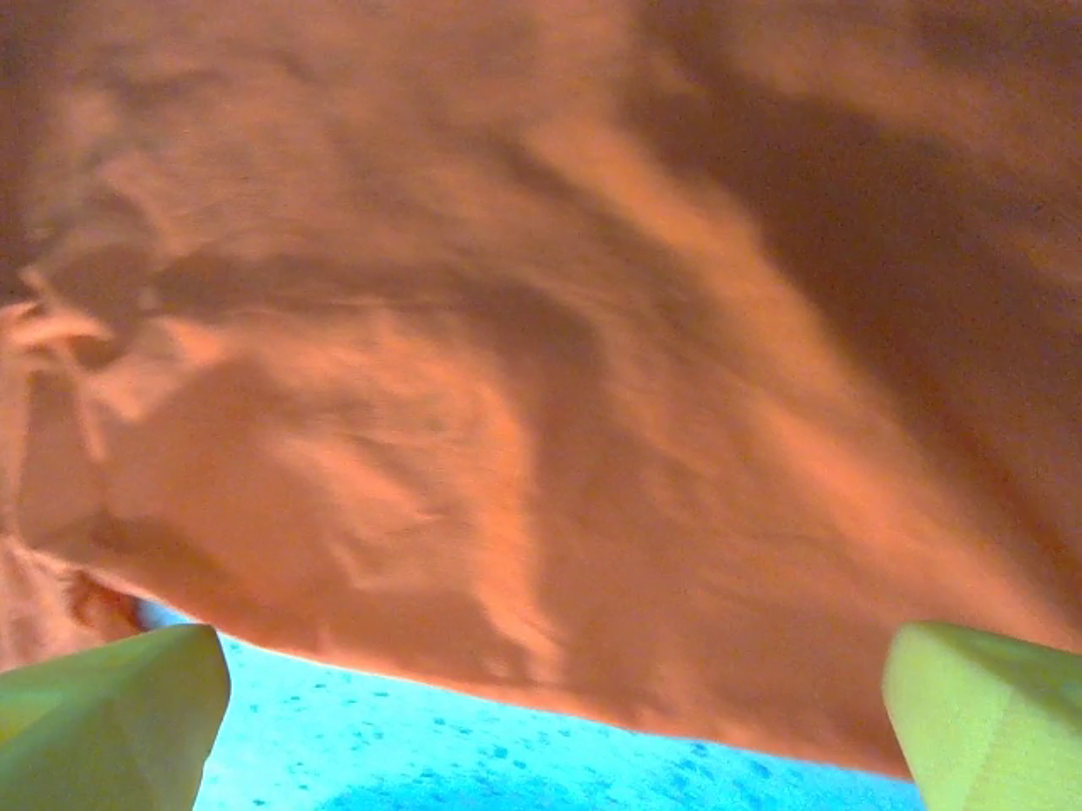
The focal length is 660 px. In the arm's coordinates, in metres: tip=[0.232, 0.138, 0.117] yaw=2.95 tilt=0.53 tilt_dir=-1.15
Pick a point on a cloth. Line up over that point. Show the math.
Cloth: pixel (595, 359)
Where the gripper would land: (670, 518)
Offset right in the image ≈ -0.021 m
Offset up in the image ≈ 0.048 m
Image right, in the arm's axes = (cos(yaw), sin(yaw)) = (cos(2.95), sin(2.95)) = (-0.982, 0.190)
Image up, in the arm's axes = (-sin(yaw), cos(yaw)) = (-0.190, -0.982)
Move = offset right × image right + offset up × image up = -0.021 × (-0.982, 0.190) + 0.048 × (-0.190, -0.982) = (0.012, -0.051) m
Goal = tip + move = (0.232, 0.138) + (0.012, -0.051) = (0.244, 0.087) m
Distance to move = √(0.012² + (-0.051)²) = 0.052 m
Lined up before the move (within 0.02 m)? 0.052 ≥ 0.02, so no
